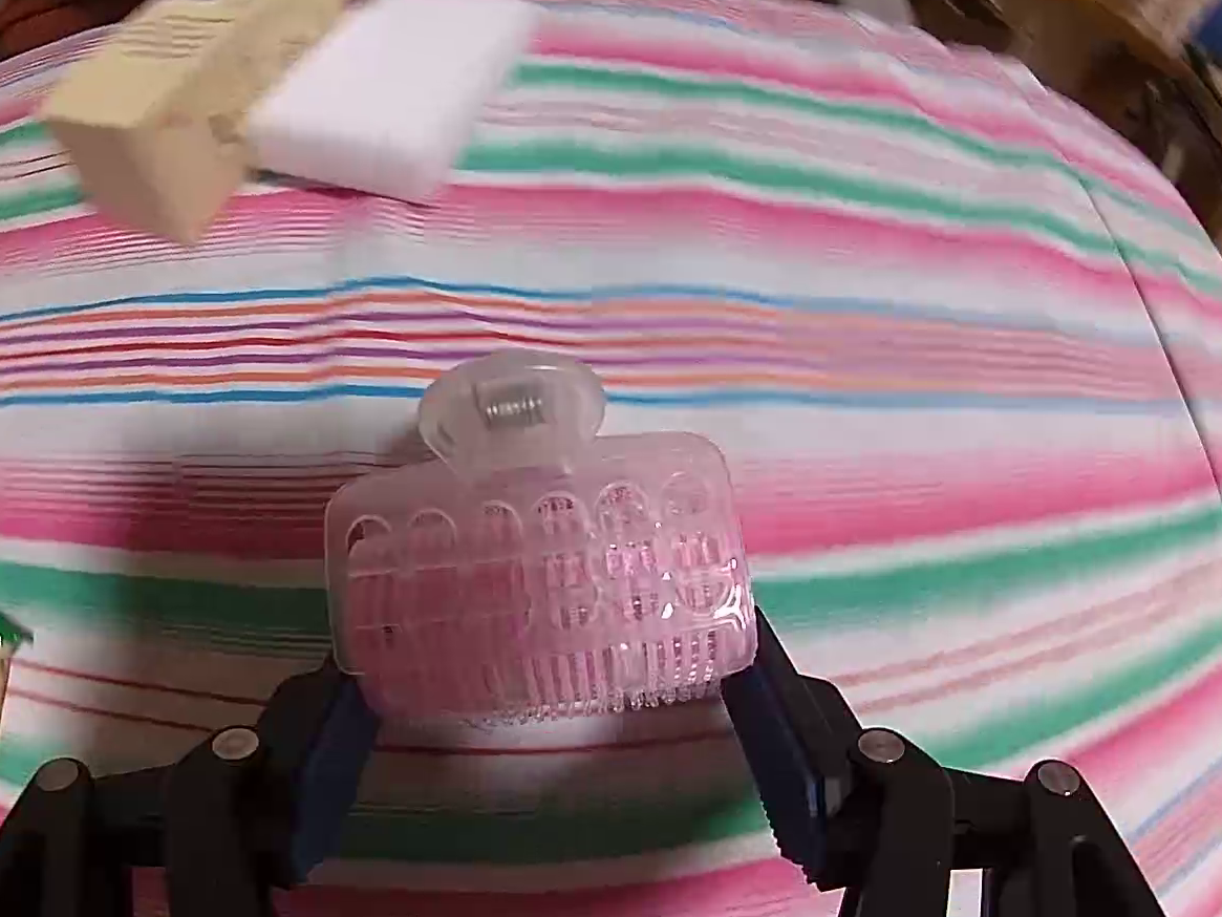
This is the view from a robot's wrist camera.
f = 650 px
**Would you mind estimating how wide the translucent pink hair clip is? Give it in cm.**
6.4

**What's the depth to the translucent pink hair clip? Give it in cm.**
9.0

